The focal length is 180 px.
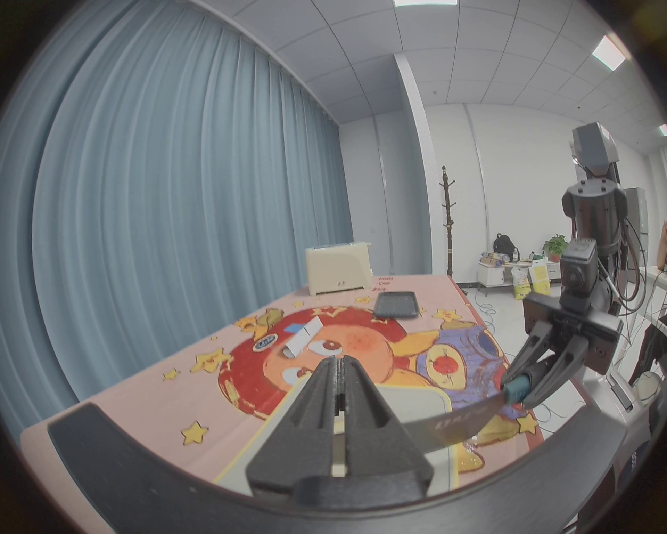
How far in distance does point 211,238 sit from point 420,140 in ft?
6.039

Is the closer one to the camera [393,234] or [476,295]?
[476,295]

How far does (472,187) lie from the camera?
6.831 ft

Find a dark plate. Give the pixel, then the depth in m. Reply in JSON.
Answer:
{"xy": [396, 303], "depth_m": 0.449}

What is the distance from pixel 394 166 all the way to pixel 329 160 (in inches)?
40.30

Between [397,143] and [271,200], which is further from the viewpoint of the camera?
[397,143]

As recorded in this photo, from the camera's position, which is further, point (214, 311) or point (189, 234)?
point (214, 311)

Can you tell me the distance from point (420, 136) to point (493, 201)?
1.697 metres

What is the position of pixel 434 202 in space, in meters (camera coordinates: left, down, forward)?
(-0.917, -0.582, 1.450)

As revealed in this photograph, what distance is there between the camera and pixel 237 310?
39.90 inches

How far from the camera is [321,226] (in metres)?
2.003

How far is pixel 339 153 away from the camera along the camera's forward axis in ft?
8.826

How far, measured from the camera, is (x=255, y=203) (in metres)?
1.150

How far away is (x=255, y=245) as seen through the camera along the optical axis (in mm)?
1176

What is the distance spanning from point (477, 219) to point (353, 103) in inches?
98.69

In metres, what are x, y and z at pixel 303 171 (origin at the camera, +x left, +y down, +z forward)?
(0.301, -0.970, 1.705)

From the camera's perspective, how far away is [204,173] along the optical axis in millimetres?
780

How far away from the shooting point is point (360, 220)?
9.478ft
